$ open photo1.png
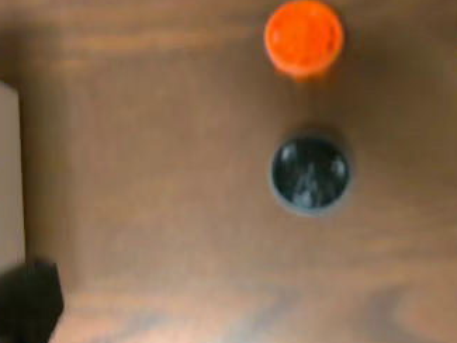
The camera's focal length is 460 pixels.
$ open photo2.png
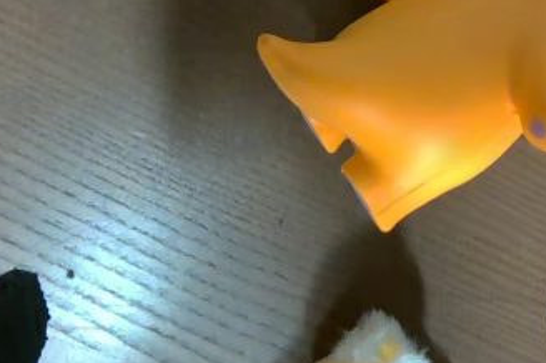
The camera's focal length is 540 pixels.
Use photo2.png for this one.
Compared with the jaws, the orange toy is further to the right in the image.
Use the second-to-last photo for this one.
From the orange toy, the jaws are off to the left as seen in the photo.
